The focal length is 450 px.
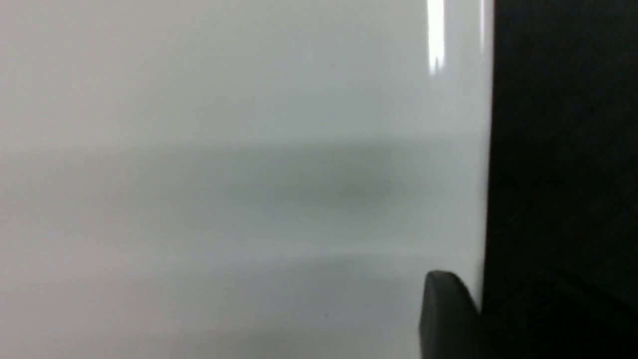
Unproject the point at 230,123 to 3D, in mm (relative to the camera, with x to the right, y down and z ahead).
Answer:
(-31, -20, 141)

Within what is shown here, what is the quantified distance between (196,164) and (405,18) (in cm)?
7.9

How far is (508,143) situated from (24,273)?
0.172m

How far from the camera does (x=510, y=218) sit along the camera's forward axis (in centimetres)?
14.9

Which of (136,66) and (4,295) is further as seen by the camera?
(4,295)

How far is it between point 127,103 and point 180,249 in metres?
0.050

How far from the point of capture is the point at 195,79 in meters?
0.136

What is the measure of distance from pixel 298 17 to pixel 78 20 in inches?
2.59

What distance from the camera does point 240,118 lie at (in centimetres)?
14.1

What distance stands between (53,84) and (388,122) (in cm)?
10.4

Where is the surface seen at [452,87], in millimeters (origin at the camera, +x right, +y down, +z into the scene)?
(38, -31, 138)

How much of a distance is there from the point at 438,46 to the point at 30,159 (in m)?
0.135

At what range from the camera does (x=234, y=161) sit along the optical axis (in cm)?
14.5

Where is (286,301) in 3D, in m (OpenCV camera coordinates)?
(-0.015, 0.040, 0.158)

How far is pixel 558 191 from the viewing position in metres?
0.146

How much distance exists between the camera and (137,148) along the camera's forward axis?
0.471 ft

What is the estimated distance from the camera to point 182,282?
0.520 feet

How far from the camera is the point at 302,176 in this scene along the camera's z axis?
0.146 m

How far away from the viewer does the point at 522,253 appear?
0.498 feet

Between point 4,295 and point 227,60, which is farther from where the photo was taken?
point 4,295
